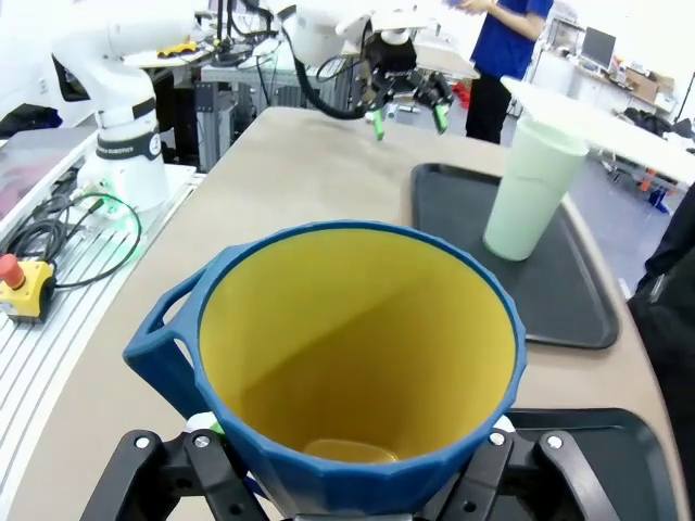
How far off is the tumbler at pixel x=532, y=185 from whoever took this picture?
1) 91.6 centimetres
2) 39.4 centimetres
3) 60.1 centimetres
2
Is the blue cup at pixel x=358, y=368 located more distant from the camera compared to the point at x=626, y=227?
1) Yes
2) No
2
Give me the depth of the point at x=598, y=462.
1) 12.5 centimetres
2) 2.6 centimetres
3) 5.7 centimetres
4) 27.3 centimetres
4
